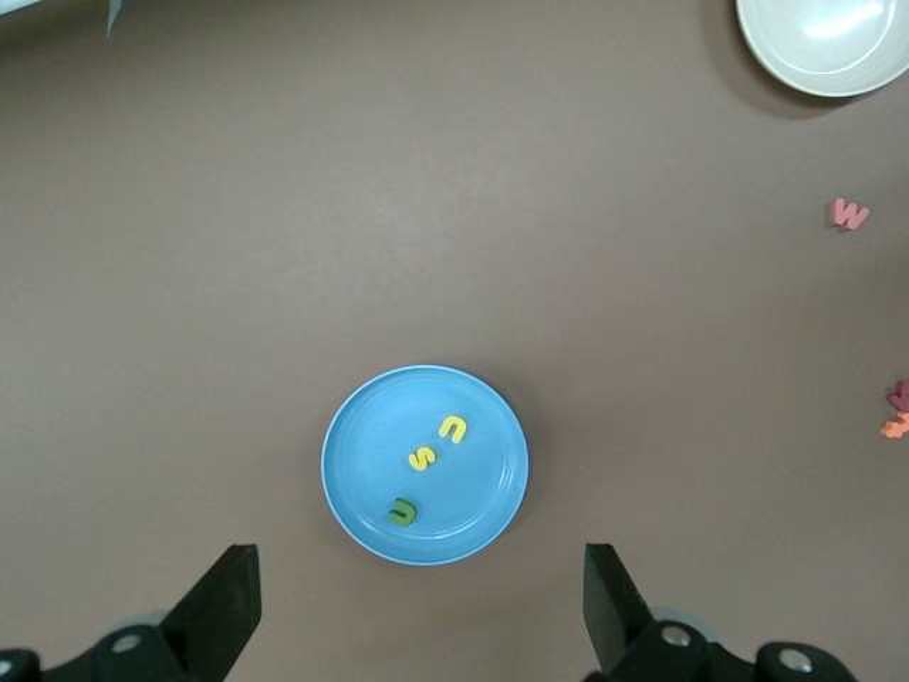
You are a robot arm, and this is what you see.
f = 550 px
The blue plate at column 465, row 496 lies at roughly 549mm from the camera.
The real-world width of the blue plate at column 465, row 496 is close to 197mm.
